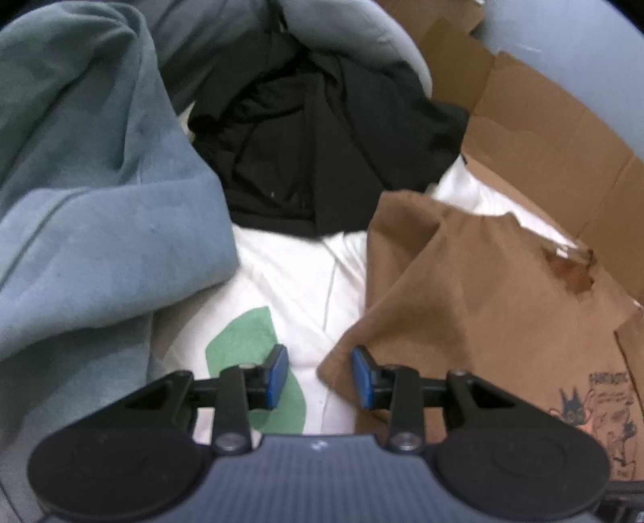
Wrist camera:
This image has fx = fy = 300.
> How far off is the point at 251,117 from whoever took this picture? (in centimeters)
Depth: 20.8 centimetres.
> Where in the image do you see a blue-grey sweatshirt, and how far from the camera (in centimeters)? It may not be in the frame, in which case answer none.
92,209, 9.7 centimetres
> distance camera the white shirt located at 289,282
(in centimeters)
It may not be in the frame, in which case answer none.
17.8 centimetres, roughly.
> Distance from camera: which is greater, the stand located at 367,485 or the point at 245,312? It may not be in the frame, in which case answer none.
none
